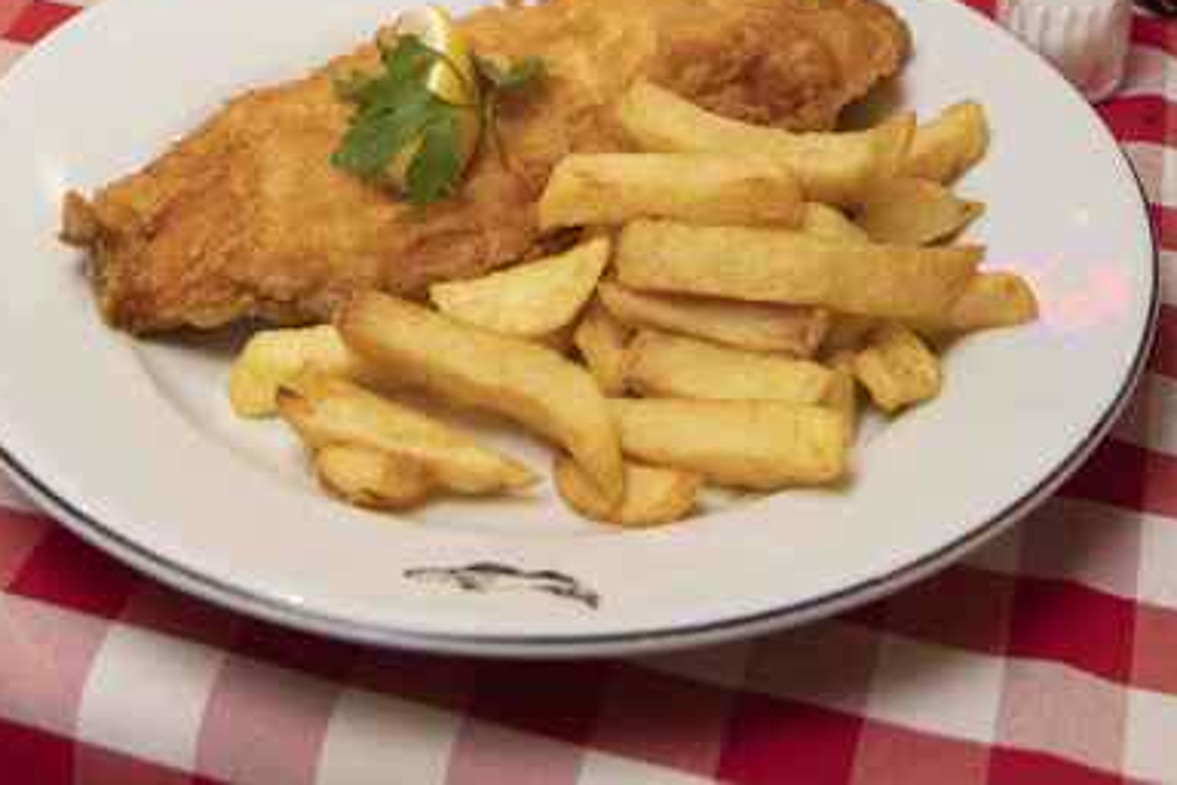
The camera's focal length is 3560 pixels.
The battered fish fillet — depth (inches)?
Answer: The estimated depth of the battered fish fillet from the camera is 34.6 in.
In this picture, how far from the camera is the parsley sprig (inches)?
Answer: The z-distance from the camera to the parsley sprig is 34.4 in.
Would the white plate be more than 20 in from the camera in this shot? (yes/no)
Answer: Yes.
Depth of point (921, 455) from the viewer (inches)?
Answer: Point (921, 455) appears at a camera distance of 32.2 in.
